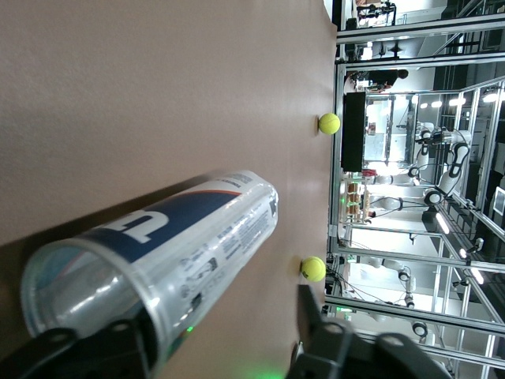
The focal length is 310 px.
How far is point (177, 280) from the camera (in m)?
0.140
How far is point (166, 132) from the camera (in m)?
0.238
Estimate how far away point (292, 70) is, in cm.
60.7
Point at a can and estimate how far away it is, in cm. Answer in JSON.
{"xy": [167, 258], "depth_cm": 14.2}
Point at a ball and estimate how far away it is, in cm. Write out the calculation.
Location: (312, 266)
Opposite edges: (313, 257), (313, 281)
Apparent span = 281 - 257 = 24 px
Physical span ≈ 6.5 cm
Depth = focal length * physical span / apparent span = 310 * 6.5 / 24 = 84.0 cm
